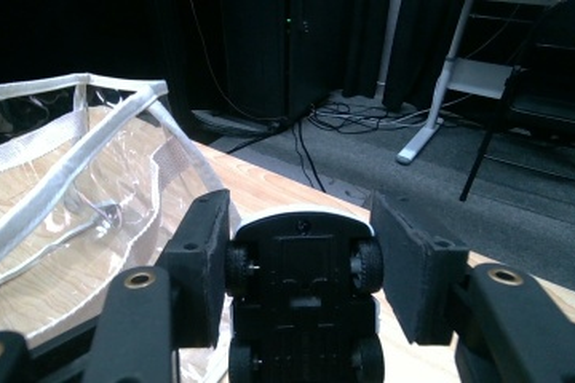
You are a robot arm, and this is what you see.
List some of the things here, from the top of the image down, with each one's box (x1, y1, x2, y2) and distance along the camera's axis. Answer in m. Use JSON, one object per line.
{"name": "black curtain", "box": [382, 0, 463, 112], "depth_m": 1.667}
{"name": "black curtain", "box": [342, 0, 390, 97], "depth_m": 1.820}
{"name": "white metal stand", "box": [396, 0, 557, 164], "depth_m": 1.530}

